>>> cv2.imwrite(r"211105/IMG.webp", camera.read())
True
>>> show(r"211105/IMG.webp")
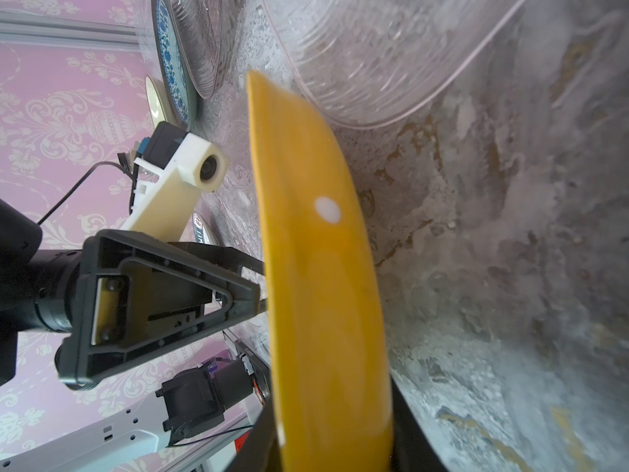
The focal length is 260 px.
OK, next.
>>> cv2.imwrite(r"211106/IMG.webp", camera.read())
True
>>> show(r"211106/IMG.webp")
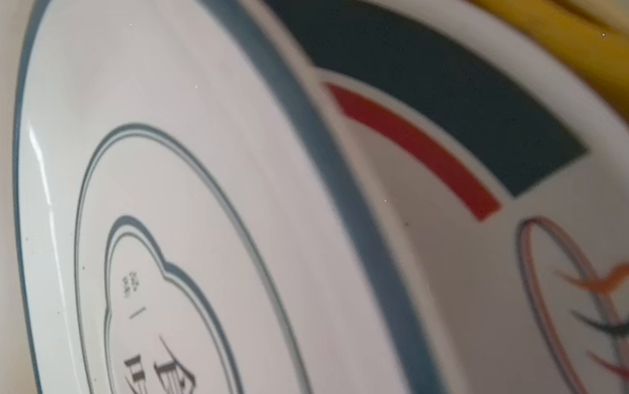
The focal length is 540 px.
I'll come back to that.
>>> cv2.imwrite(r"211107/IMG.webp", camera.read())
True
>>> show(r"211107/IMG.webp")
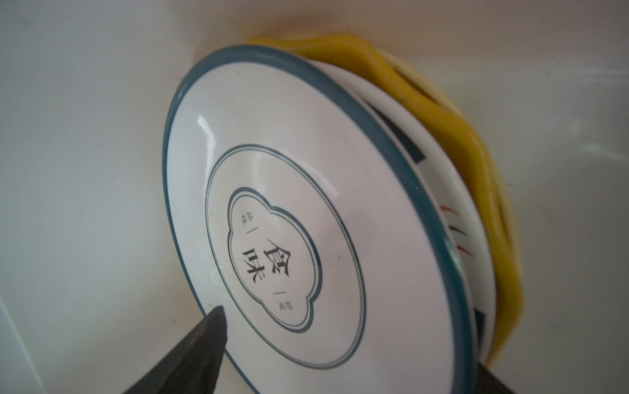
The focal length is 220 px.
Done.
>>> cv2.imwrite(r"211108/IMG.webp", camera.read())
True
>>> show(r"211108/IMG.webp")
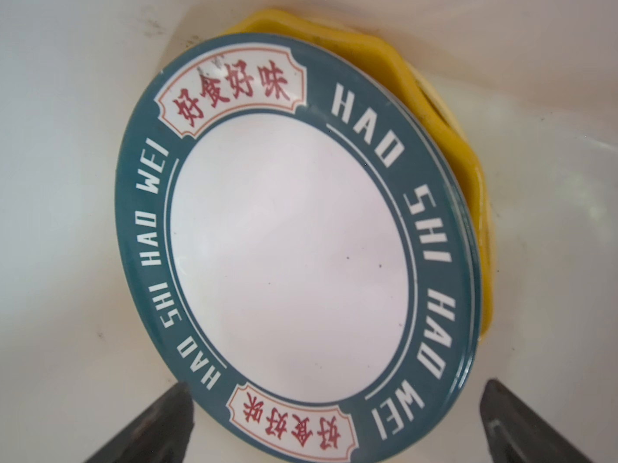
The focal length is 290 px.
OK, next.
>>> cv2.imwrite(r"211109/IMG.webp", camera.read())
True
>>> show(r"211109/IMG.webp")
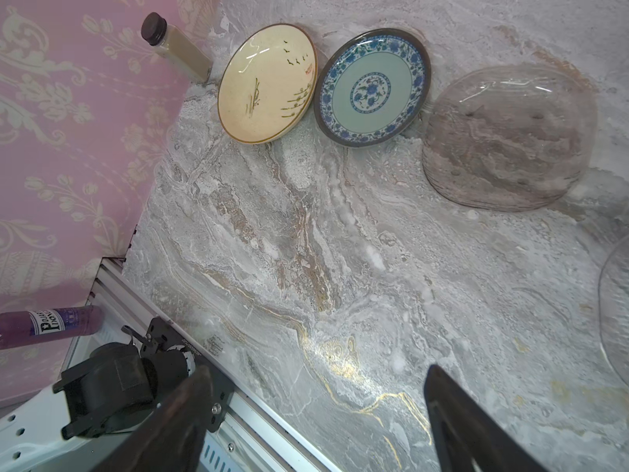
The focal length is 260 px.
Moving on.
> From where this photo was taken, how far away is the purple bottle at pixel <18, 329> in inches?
16.8 inches
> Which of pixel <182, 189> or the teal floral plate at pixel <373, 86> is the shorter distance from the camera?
the teal floral plate at pixel <373, 86>
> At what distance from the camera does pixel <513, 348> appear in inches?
10.1 inches
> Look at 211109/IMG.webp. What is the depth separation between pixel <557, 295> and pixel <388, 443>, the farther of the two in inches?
1.8 inches
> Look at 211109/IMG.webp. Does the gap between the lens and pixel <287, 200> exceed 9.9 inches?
yes
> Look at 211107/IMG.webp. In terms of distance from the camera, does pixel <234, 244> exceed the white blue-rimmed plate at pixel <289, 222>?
yes
